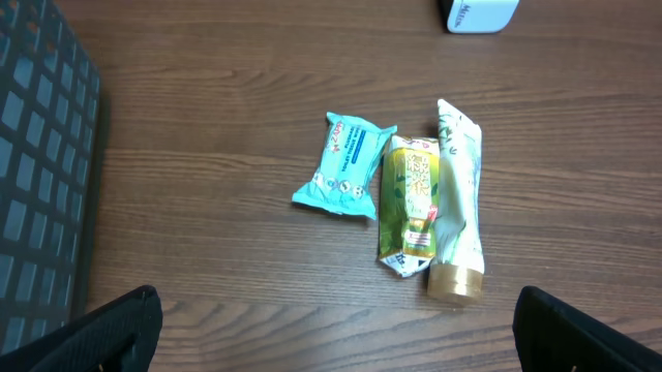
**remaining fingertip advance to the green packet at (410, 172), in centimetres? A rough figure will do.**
Measured along the approach axis, the fingertips are short of the green packet at (410, 172) by 23 centimetres.

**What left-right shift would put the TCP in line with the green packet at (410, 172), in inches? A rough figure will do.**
Centering the tool tip on the green packet at (410, 172) calls for a sideways translation of 3 inches to the right.

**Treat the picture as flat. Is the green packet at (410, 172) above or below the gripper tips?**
The green packet at (410, 172) appears above the gripper tips in the picture.

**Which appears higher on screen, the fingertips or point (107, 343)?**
The fingertips are higher in the photo.

